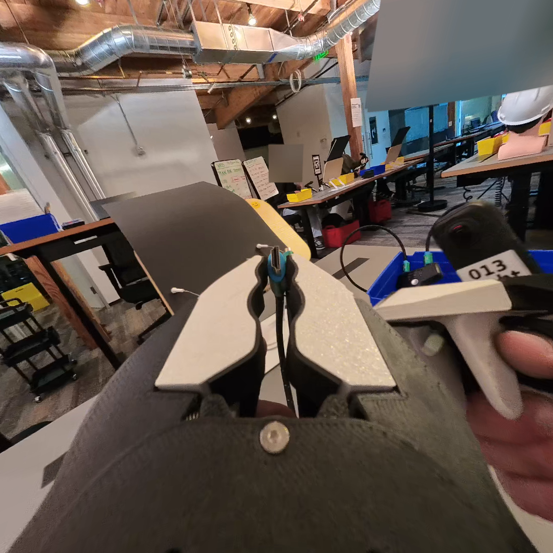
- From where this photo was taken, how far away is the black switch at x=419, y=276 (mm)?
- Approx. 501 mm
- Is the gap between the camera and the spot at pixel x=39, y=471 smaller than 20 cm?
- No
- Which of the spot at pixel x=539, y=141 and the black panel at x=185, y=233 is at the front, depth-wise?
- The black panel at x=185, y=233
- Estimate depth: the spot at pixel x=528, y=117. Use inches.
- Approx. 47.1 in
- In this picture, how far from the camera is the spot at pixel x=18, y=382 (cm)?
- Approx. 215.4 cm
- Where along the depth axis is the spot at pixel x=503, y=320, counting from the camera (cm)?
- Approx. 11.8 cm
